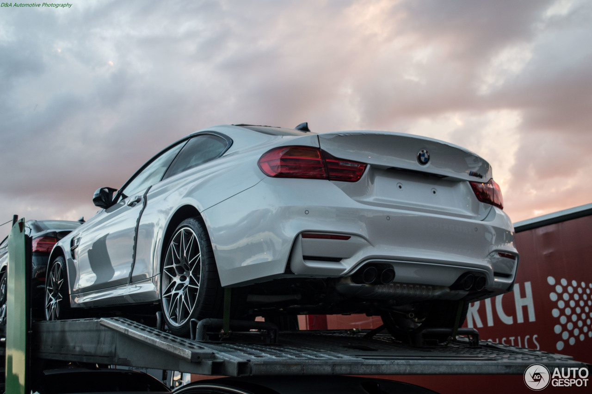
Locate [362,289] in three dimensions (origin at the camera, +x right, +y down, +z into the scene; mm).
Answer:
(331, 456, 2738)

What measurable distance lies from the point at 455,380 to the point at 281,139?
3247 mm

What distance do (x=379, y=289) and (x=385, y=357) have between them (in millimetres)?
406

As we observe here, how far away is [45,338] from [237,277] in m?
1.91

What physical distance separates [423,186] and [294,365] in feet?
4.54

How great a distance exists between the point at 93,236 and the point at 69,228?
1946 millimetres

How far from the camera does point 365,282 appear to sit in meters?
2.70

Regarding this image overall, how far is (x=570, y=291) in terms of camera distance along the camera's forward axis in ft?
14.6

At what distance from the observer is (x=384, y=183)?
291 centimetres

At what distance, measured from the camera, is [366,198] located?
9.18ft

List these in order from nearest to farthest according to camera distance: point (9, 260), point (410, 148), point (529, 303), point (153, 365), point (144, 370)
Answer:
point (153, 365) → point (410, 148) → point (9, 260) → point (529, 303) → point (144, 370)

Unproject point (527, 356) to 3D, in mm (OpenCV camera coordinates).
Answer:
(1286, 882, 3064)

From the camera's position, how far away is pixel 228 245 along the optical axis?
9.34 feet

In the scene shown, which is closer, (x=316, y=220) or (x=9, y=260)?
(x=316, y=220)

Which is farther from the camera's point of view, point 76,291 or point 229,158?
point 76,291

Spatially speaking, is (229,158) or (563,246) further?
(563,246)

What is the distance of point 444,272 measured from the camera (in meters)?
2.91

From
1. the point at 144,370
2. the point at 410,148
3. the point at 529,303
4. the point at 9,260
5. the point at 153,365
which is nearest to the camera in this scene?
the point at 153,365

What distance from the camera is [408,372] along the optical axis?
7.53ft

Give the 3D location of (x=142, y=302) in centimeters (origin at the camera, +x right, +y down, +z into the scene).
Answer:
(-103, 70, 369)

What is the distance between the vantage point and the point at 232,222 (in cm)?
284

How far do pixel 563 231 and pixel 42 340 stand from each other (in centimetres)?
414

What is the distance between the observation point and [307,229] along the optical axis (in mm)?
2578
